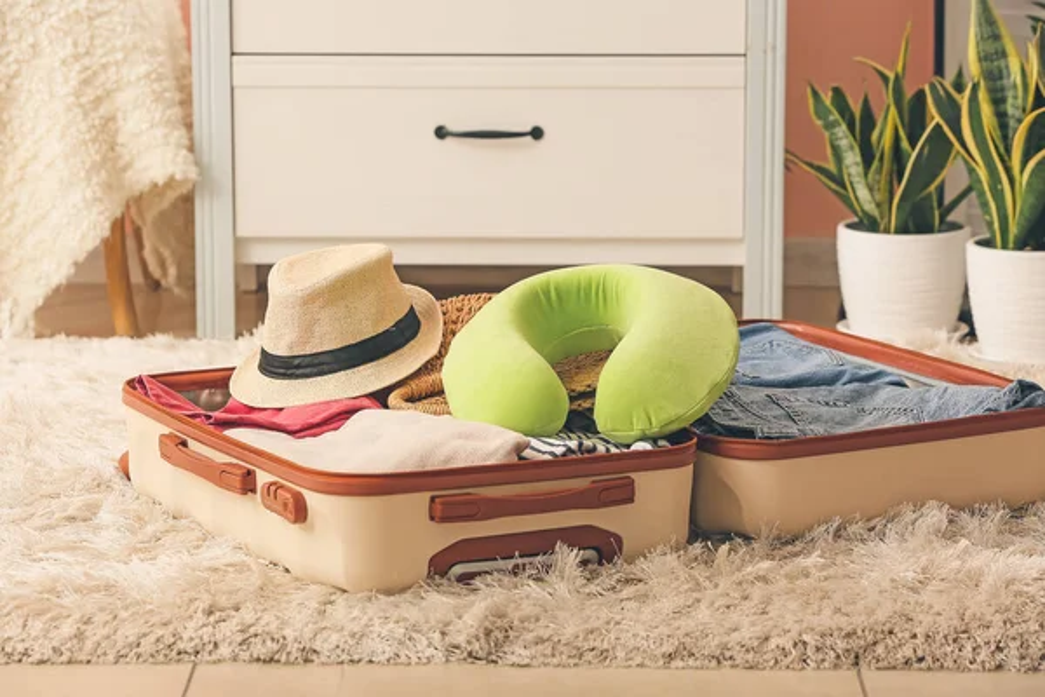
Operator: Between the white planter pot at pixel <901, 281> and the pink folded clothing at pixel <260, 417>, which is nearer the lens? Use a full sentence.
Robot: Of the pink folded clothing at pixel <260, 417> and the white planter pot at pixel <901, 281>, the camera is closer to the pink folded clothing.
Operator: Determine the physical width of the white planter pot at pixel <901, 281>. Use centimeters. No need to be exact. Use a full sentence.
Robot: Measured across, the white planter pot at pixel <901, 281> comes to 16 centimeters.
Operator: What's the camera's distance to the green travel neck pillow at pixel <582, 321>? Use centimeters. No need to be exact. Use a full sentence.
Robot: Measured from the camera, the green travel neck pillow at pixel <582, 321> is 247 centimeters away.
